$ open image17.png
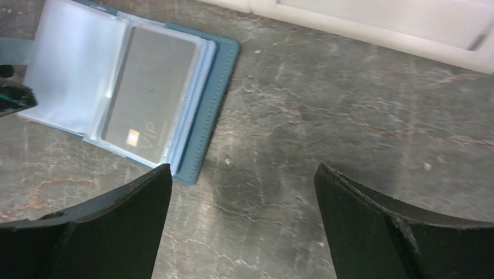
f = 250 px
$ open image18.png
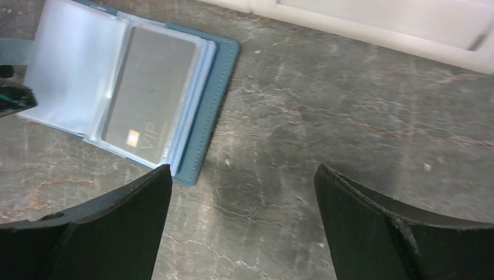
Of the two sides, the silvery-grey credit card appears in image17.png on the left.
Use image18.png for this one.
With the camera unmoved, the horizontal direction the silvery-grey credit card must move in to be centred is right.
